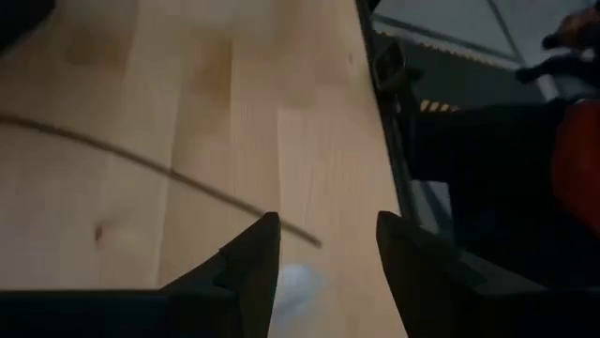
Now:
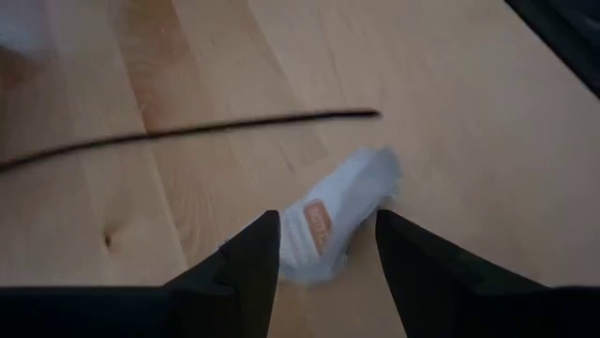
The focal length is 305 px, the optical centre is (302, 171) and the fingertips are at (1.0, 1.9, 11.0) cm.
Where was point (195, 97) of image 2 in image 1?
[216, 166]
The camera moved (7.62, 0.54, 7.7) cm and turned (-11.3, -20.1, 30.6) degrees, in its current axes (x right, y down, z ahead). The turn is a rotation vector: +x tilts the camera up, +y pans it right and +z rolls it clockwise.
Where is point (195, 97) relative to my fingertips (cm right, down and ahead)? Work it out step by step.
In image 1: (216, 166)
Lens distortion: small
Corrected for the turn = (216, 166) rotated by (11.3, 20.1, -30.6) degrees = (314, 124)
Shift in x = 314 - 195 = 119 px
Pixels from centre = 314 - 302 = 12 px
Depth = (focal length × move right - pixels from centre × move ahead) / shift = (305 × 7.62 - 12 × 7.7) / 119 = (2324.1 - 92.4) / 119 = 2231.7 / 119 = 18.8 cm
Right of the camera = (x - centre x) × depth / focal length = (195 - 302) × 18.8 / 305 = -6.6 cm
Down from the camera = (y - centre y) × depth / focal length = (97 - 171) × 18.8 / 305 = -4.6 cm
From the fingertips = (right, down, depth) - fingertips = (-6.6, -4.6, 18.8) - (1.0, 1.9, 11.0) = (-7.6, -6.5, 7.8) cm
Between the fingers? no
